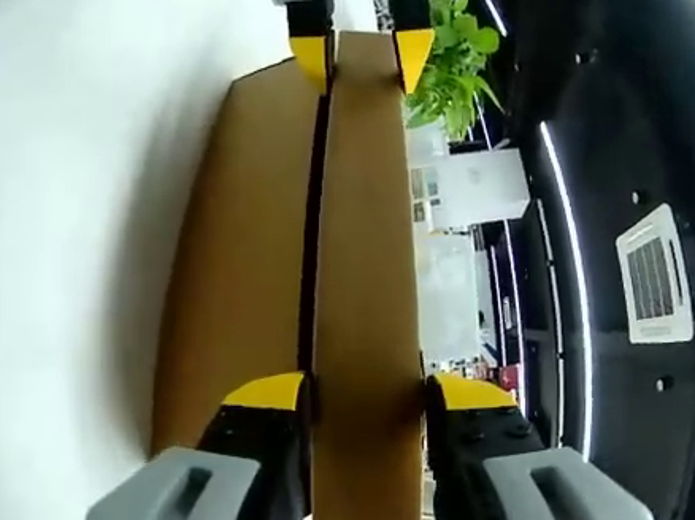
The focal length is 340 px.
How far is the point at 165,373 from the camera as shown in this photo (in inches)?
6.14

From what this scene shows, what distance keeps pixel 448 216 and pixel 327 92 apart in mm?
5890

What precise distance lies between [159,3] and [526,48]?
4.82 m

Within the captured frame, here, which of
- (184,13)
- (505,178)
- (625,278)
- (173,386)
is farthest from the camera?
(505,178)

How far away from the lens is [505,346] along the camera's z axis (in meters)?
5.25

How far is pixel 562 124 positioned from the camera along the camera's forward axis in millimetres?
3069

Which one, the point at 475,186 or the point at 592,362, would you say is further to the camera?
the point at 475,186

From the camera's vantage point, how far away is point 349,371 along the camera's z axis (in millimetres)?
116

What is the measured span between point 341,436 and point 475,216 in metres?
5.99

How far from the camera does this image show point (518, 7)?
3068 mm

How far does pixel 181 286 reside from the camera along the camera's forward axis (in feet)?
0.57

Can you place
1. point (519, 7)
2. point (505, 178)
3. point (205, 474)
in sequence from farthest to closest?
point (505, 178)
point (519, 7)
point (205, 474)

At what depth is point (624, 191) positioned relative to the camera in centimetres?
217.4

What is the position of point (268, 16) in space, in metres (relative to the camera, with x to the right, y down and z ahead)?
(-0.096, -0.283, 0.308)

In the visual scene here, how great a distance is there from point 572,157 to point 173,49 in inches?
160.29

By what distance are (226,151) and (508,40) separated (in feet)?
16.78

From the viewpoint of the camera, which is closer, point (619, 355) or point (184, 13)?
point (184, 13)

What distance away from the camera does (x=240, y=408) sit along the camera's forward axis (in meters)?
0.09

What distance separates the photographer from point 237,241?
0.559 ft

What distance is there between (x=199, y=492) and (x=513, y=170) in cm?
622.2

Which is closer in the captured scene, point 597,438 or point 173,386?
point 173,386

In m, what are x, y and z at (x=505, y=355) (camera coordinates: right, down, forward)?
(2.731, 1.740, 5.243)

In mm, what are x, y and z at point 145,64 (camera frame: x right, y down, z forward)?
(-128, -117, 153)
